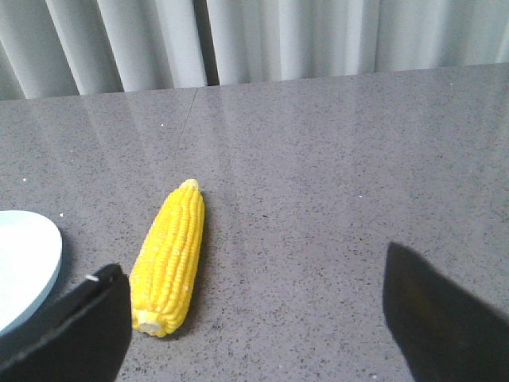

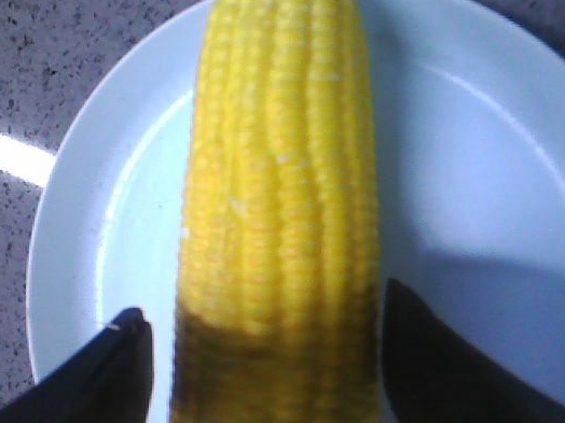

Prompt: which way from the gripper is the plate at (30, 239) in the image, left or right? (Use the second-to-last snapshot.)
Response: Left.

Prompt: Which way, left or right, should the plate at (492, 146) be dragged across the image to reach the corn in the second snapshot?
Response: Left.

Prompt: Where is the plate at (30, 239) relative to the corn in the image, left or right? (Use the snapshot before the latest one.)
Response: Left.

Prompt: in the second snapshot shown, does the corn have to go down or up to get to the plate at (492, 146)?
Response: Up.

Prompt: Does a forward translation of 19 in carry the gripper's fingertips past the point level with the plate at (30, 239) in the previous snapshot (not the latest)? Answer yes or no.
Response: Yes.

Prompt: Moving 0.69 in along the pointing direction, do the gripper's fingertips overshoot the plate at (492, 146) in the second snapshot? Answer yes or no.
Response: No.

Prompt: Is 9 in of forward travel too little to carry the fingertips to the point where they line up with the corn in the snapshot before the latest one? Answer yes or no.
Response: No.

